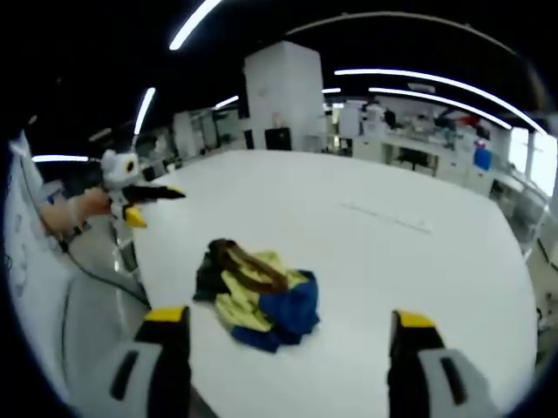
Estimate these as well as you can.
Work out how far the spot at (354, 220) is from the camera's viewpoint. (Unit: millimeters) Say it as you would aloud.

four hundred seventy-seven millimetres

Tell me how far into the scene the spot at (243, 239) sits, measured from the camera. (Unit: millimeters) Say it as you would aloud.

four hundred fifty-one millimetres

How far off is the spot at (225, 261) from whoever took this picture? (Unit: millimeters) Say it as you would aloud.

three hundred five millimetres

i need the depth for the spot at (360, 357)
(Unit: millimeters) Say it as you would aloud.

one hundred eighty-nine millimetres

